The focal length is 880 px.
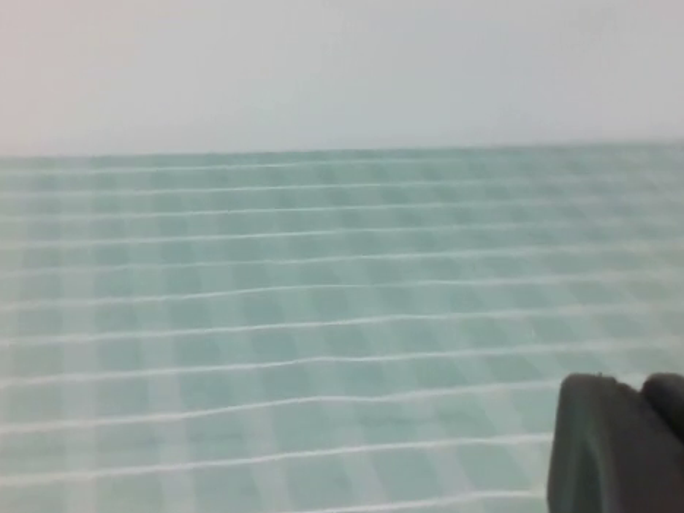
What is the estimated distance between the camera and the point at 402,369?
20.39 inches

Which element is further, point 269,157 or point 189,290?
point 269,157

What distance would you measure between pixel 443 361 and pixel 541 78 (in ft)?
1.143

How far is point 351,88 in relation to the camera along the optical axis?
74.6cm

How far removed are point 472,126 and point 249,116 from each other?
0.656 feet

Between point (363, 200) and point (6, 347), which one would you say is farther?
point (363, 200)

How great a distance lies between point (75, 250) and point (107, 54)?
17.6 centimetres

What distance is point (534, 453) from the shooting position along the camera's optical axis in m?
0.467

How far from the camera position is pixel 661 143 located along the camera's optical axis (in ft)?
2.727

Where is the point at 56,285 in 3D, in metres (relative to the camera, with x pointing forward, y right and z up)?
(0.563, -0.185, -0.019)

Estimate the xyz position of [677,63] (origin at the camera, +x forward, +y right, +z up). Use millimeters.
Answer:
(794, 292, 169)

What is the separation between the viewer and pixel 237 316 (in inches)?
21.58

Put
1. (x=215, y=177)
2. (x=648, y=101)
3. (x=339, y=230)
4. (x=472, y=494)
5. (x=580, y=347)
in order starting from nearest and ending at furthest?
(x=472, y=494) < (x=580, y=347) < (x=339, y=230) < (x=215, y=177) < (x=648, y=101)

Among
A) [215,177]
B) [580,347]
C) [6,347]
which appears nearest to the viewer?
[6,347]

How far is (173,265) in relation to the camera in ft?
1.949

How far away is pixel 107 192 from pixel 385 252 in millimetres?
223

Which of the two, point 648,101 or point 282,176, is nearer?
point 282,176

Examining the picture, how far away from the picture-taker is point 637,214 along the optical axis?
2.333 feet

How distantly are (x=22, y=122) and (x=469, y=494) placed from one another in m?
0.475

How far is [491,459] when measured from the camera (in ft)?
1.508

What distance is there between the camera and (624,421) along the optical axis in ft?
0.324

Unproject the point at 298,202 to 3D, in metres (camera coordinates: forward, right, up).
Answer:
(0.687, -0.034, 0.042)

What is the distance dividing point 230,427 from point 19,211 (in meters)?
0.281
